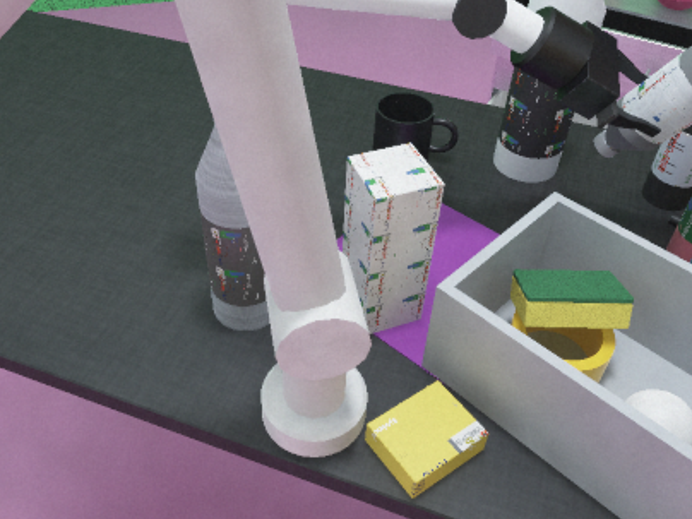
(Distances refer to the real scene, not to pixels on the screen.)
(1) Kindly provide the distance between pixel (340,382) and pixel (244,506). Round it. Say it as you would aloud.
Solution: eighty-nine centimetres
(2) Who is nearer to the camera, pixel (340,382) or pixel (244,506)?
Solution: pixel (340,382)
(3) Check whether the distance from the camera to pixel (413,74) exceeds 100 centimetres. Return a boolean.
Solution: true
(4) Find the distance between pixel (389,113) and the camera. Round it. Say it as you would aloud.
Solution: ninety-seven centimetres
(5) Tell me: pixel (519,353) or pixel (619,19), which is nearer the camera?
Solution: pixel (519,353)
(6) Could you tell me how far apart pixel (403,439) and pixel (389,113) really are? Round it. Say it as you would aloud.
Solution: fifty-one centimetres
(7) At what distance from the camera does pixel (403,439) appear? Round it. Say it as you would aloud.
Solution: sixty-three centimetres
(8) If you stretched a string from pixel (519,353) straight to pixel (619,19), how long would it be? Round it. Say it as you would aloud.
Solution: one hundred twenty-six centimetres
